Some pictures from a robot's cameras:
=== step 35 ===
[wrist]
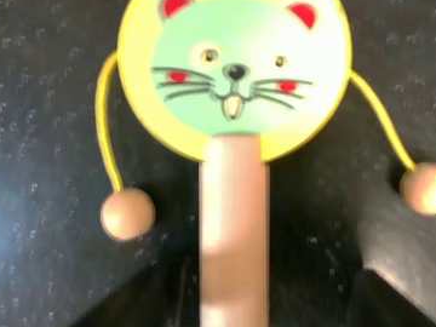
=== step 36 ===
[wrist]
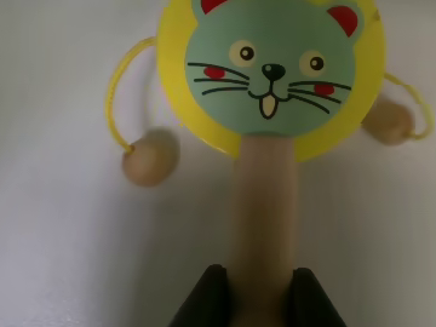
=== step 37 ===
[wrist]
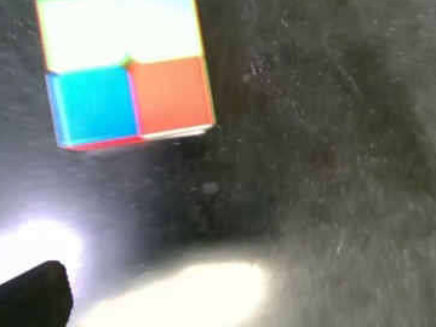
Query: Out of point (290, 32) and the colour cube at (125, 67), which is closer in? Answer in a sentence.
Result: Between point (290, 32) and the colour cube at (125, 67), the lens is nearest to the colour cube at (125, 67).
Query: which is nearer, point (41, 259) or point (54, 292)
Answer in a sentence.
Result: Between point (41, 259) and point (54, 292), the one more in the foreground is point (54, 292).
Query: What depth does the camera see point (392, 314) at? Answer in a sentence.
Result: The camera is separated from point (392, 314) by 191 mm.
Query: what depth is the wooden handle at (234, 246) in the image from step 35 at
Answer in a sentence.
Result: Judging by eye, the wooden handle at (234, 246) in the image from step 35 is 76 mm from the camera.
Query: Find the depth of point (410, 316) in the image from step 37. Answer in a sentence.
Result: Looking through the camera, point (410, 316) in the image from step 37 is about 192 mm away.
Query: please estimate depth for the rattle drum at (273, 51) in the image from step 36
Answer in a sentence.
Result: In camera coordinates, the rattle drum at (273, 51) in the image from step 36 has a depth of 88 mm.
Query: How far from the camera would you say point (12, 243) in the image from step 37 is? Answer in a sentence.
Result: Looking through the camera, point (12, 243) in the image from step 37 is about 177 mm away.
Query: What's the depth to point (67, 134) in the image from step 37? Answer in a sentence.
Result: The camera is separated from point (67, 134) in the image from step 37 by 132 mm.
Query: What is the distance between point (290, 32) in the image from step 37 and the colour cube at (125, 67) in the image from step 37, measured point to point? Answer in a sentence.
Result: Measured point to point, point (290, 32) in the image from step 37 and the colour cube at (125, 67) in the image from step 37 are 90 mm apart.
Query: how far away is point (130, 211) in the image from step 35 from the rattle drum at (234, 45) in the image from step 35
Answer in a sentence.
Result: Point (130, 211) in the image from step 35 lies at a distance from the rattle drum at (234, 45) in the image from step 35 of about 41 mm.
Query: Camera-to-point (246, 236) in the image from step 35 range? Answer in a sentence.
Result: The camera sees point (246, 236) in the image from step 35 at a depth of 76 mm.
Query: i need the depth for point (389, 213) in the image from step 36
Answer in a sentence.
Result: The camera is separated from point (389, 213) in the image from step 36 by 112 mm.
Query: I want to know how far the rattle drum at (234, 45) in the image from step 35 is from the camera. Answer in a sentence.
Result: Along the camera's viewing axis, the rattle drum at (234, 45) in the image from step 35 is 72 mm out.
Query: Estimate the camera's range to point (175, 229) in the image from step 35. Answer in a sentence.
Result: From where the picture was taken, point (175, 229) in the image from step 35 is about 96 mm away.
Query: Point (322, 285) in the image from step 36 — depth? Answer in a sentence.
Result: Point (322, 285) in the image from step 36 appears at a camera distance of 111 mm.
